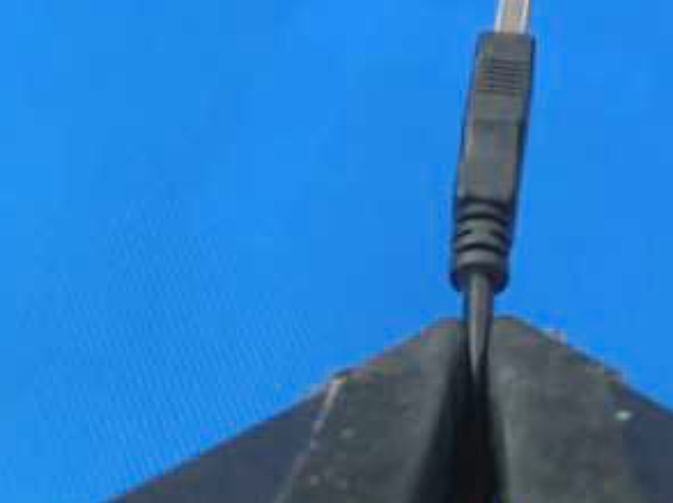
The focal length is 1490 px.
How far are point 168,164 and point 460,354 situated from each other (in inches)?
5.67

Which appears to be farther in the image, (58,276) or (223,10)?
(223,10)

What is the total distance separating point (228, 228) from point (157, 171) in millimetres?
18

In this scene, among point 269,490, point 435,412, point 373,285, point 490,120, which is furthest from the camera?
point 373,285

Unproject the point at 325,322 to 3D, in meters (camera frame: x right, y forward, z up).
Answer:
(-0.002, 0.262, -0.012)

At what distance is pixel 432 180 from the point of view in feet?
0.911

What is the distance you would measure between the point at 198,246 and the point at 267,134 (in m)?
0.028

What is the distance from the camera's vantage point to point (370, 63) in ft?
0.960

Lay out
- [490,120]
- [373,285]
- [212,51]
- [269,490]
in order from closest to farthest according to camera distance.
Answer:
[269,490] < [490,120] < [373,285] < [212,51]

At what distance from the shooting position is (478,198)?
0.149 m

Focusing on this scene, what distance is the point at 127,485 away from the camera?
0.807 feet

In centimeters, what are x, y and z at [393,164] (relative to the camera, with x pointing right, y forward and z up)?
(1.1, 28.0, 1.6)

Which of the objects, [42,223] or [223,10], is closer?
[42,223]

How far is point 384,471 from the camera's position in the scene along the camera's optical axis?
0.108 metres

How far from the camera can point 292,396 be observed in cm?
25.4

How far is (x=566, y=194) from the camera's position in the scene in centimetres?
27.6

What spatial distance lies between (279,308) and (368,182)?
0.103 ft

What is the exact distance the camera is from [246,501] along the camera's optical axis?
3.99 inches

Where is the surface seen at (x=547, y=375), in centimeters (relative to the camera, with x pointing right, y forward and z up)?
(1.8, 12.8, -1.1)

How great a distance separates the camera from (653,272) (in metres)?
0.266

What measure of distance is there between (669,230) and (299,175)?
69 mm

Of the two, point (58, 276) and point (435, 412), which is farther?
point (58, 276)

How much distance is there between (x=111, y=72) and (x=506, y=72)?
147 mm
